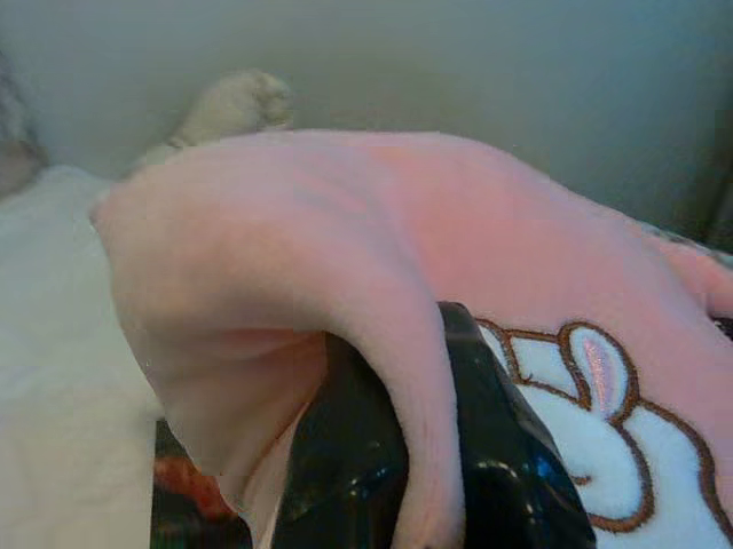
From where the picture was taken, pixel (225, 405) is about 11.6 centimetres away.
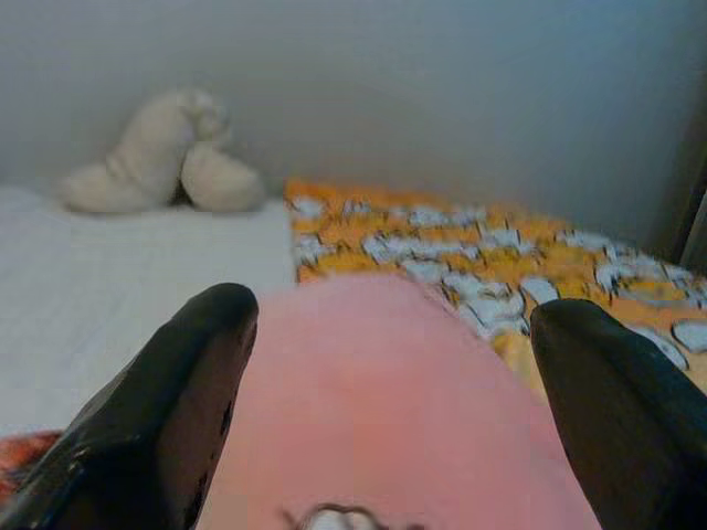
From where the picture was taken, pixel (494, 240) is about 100.9 centimetres away.
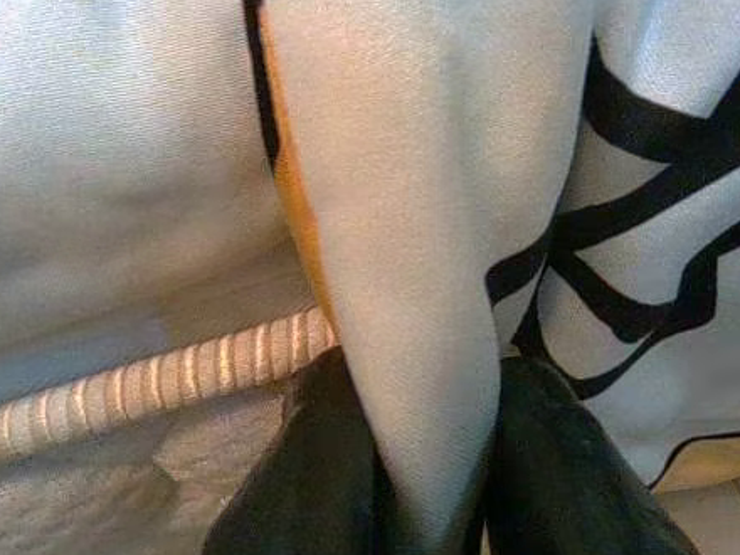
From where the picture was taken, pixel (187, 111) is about 8.1 centimetres away.
